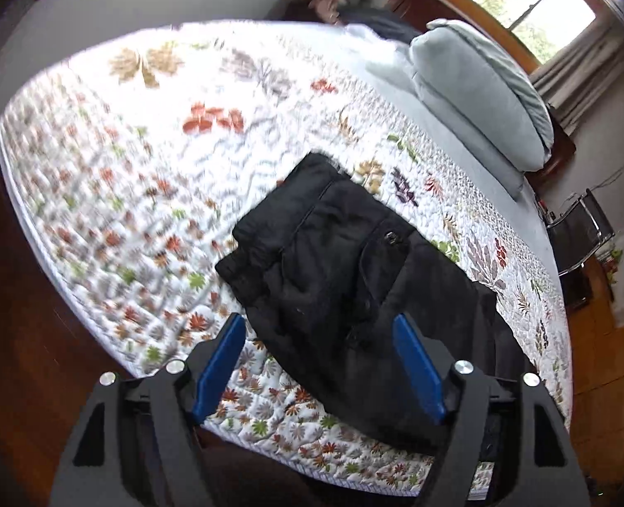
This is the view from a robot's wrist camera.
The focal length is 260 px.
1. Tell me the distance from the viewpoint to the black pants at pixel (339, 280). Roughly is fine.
Approximately 19 centimetres.
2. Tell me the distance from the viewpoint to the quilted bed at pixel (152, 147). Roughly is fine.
Approximately 20 centimetres.
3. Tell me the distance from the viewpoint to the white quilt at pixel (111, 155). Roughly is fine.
Approximately 17 centimetres.
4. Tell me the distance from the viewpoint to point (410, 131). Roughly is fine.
Approximately 57 centimetres.
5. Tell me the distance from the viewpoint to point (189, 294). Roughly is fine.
Approximately 17 centimetres.
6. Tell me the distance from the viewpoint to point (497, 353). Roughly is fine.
Approximately 28 centimetres.
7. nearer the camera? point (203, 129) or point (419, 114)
Point (203, 129) is nearer.
